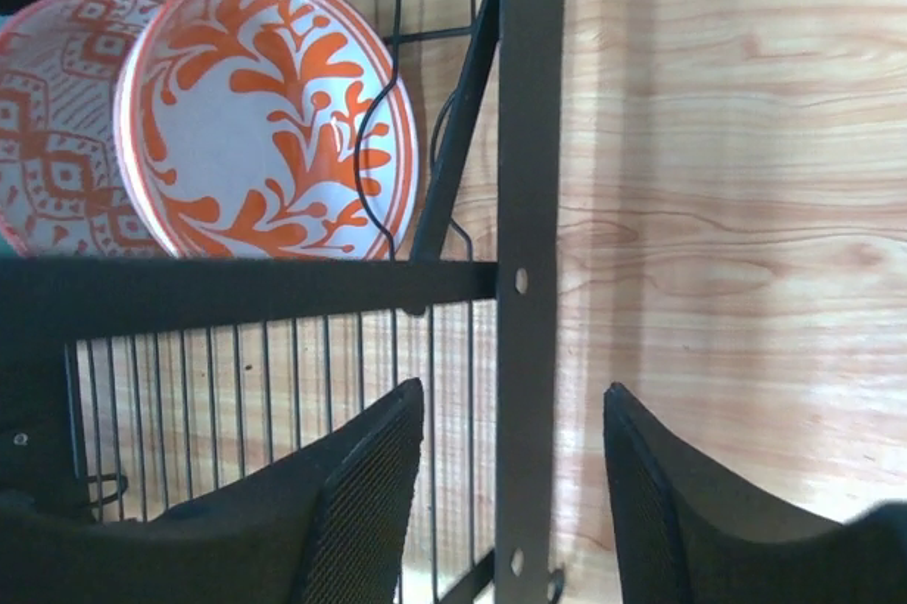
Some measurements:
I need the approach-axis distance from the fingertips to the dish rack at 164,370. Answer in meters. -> 0.120
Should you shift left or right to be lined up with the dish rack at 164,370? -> left
